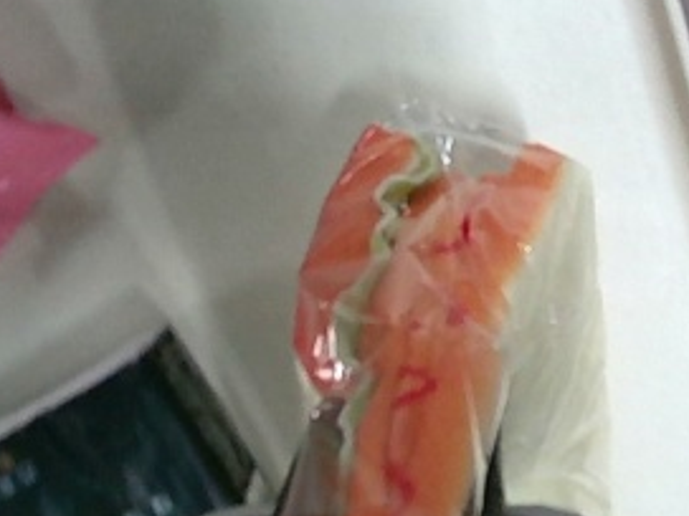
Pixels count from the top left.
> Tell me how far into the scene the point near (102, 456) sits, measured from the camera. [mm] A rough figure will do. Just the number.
217
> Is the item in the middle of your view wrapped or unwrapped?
Wrapped in clear plastic.
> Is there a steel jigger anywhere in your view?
No, there isn't.
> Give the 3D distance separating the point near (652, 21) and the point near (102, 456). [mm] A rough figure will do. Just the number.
154
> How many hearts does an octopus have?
An octopus has three hearts.
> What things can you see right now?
I can see a clear-wrapped item in orange, green and off-white, part of something pink, a dark object at the lower left, and a pale surface.
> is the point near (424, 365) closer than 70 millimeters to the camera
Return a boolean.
false
